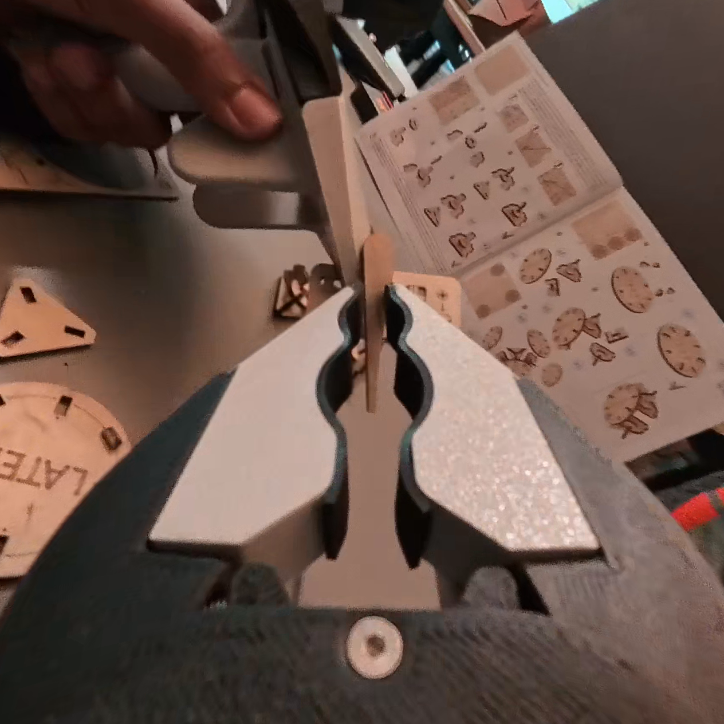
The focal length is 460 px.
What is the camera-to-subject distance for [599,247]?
1.102 feet

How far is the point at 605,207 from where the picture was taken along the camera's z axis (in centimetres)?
33.8

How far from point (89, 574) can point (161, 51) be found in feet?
0.481

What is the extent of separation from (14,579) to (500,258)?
34.3 centimetres

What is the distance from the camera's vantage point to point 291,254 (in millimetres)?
270

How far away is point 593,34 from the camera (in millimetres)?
392

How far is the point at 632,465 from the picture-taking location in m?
2.503

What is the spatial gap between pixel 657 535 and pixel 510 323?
0.989 feet

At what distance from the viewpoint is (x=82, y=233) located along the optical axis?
0.581 feet

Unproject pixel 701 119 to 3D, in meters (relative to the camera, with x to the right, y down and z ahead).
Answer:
(0.275, -0.197, 0.347)

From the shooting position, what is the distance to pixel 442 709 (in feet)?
0.157

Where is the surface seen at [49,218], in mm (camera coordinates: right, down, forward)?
(-115, -54, 171)

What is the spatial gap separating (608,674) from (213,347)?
17.8cm

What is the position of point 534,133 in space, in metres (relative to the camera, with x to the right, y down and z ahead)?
(0.143, -0.190, 0.361)

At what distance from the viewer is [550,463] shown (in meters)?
0.076

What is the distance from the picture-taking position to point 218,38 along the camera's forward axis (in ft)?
0.451
